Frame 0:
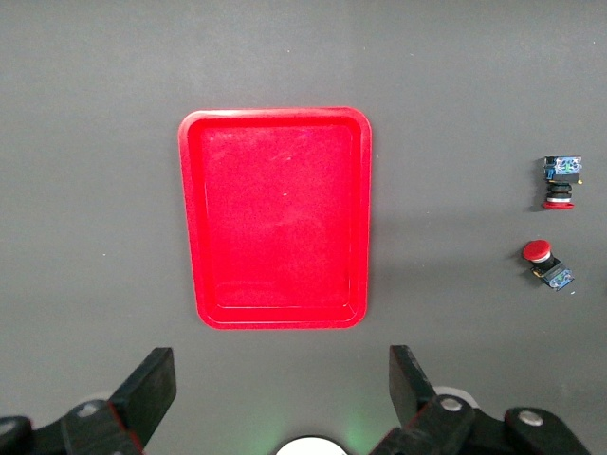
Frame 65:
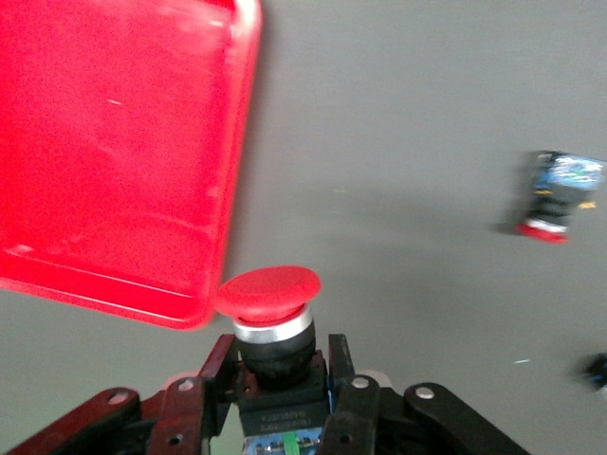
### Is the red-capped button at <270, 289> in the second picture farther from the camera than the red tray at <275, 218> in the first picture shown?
no

